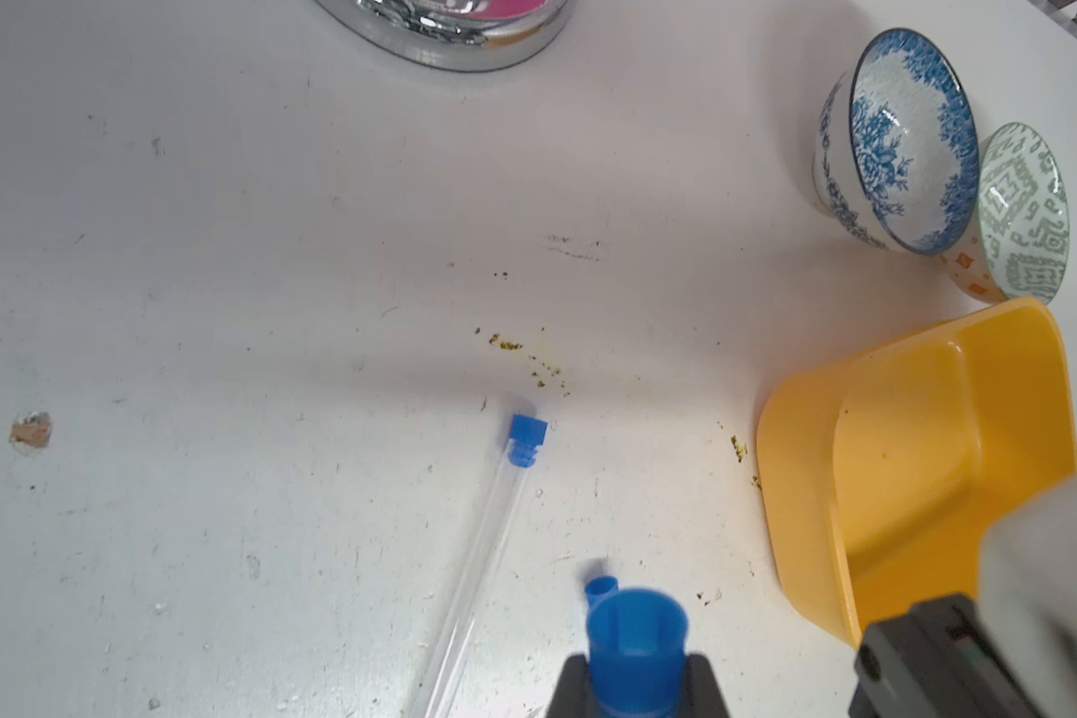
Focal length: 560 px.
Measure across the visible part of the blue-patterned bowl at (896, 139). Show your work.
Physical size ~ 13.1 cm
Opposite edges: (886, 248), (915, 32)
Apparent size = sqrt((915 - 886)**2 + (248 - 32)**2) = 218 px
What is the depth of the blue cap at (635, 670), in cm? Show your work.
Physical size ~ 1.4 cm
Opposite edges: (590, 670), (683, 670)
Apparent size = 683 - 590 = 93 px
Depth = focal length * physical size / apparent size = 560 * 1.4 / 93 = 8.4 cm
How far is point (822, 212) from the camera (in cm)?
37.8
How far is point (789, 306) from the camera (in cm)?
35.9
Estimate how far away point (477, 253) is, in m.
0.258
